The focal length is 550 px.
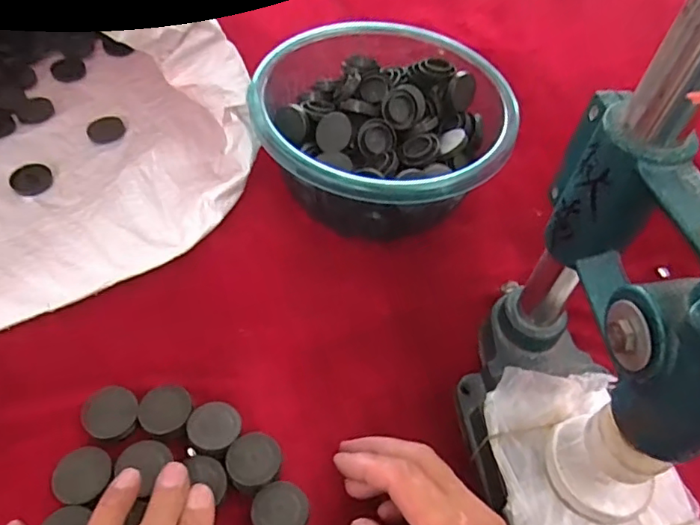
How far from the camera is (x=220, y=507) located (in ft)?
1.08

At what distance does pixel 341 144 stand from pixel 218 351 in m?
0.19

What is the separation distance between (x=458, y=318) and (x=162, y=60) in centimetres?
30.0

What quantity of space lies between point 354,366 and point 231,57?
26.2 cm

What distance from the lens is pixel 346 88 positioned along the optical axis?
47.5 centimetres

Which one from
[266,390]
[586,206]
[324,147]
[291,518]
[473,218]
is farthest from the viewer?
[473,218]

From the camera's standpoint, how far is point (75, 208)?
1.492ft

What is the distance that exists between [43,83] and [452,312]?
1.526 ft

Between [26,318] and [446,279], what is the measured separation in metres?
0.31

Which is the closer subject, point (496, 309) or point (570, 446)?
point (570, 446)

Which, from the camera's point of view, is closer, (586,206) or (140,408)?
(586,206)

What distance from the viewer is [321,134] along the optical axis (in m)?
0.46

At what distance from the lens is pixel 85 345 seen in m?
0.39

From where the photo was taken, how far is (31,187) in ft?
1.56

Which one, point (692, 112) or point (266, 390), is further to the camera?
point (266, 390)

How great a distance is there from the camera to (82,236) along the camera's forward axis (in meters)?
0.43

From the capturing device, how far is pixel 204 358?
397 mm

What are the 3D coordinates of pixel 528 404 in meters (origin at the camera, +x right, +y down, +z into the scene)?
(0.112, 0.089, 0.349)

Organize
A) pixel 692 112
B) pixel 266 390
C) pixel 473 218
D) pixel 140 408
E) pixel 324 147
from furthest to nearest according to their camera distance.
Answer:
pixel 473 218
pixel 324 147
pixel 266 390
pixel 140 408
pixel 692 112

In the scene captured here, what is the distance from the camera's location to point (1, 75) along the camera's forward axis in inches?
21.60

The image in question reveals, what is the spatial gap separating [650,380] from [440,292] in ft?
0.72

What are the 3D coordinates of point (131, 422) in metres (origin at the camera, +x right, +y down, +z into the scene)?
(-0.138, 0.100, 0.348)

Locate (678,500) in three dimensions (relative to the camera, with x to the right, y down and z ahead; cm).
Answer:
(19.1, 13.9, 32.3)
